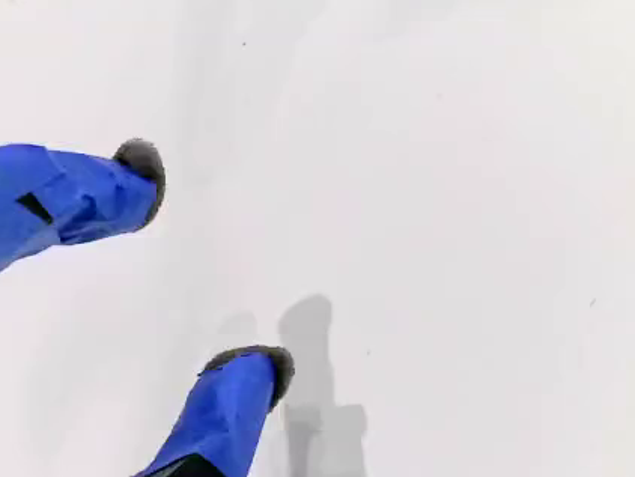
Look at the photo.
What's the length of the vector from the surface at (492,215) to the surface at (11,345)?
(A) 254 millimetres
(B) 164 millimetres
(A) 254 millimetres
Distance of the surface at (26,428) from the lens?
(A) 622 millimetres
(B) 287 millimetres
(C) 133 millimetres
(B) 287 millimetres
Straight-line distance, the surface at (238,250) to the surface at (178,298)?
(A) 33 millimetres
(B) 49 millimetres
(A) 33 millimetres
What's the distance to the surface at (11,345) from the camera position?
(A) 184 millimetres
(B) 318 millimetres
(B) 318 millimetres
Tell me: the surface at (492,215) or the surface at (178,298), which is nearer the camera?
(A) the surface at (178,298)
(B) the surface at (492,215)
(B) the surface at (492,215)
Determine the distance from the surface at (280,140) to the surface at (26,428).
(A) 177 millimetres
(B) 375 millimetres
(A) 177 millimetres
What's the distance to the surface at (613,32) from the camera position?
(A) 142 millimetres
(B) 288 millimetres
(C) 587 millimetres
(A) 142 millimetres
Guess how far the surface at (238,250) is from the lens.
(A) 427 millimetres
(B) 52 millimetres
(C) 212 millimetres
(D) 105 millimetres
(C) 212 millimetres
